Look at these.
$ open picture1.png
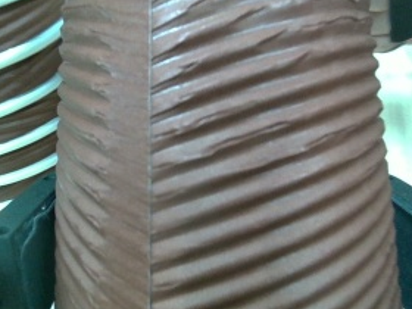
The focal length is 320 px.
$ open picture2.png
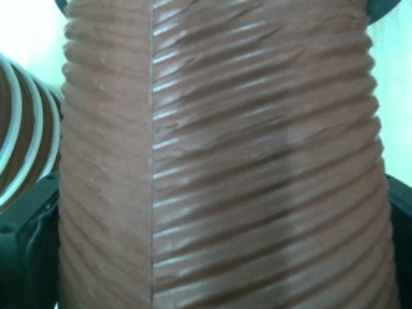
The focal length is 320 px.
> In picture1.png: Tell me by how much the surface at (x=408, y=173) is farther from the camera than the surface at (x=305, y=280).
17.8 centimetres
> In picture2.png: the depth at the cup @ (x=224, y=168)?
5.1 centimetres
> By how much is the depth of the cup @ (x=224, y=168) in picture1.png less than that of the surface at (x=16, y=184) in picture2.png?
9.1 centimetres
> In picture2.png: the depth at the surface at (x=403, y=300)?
7.5 centimetres
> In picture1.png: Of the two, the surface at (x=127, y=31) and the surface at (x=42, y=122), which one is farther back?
the surface at (x=42, y=122)
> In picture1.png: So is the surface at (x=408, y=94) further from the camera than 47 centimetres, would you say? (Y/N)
N
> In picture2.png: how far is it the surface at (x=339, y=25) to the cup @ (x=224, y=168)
3.3 centimetres
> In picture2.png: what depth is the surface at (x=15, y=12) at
19.9 centimetres
